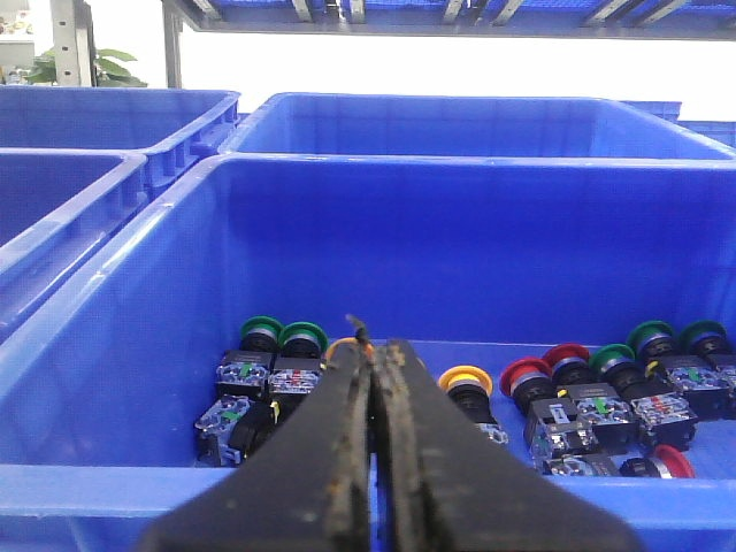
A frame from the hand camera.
- is the blue crate at (104, 380) more distant from the lens than the point at (369, 278)
Return a boolean.
- false
- is the point at (313, 475) more distant from the lens than the yellow button at (467, 374)
Return a boolean.
- false
- is the point at (534, 484) more distant from the lens than the point at (106, 319)
Return a boolean.
- false
- is the point at (593, 466) more distant from the lens than the point at (400, 191)
Return a boolean.
- false
- Checking: how far is the point at (255, 274) from my camera right now (centimeters)?
- roughly 45.3 centimetres
- Determine the distance from the point at (313, 475) to the blue crate at (104, 380). (in centimeters)
- roughly 20.6 centimetres
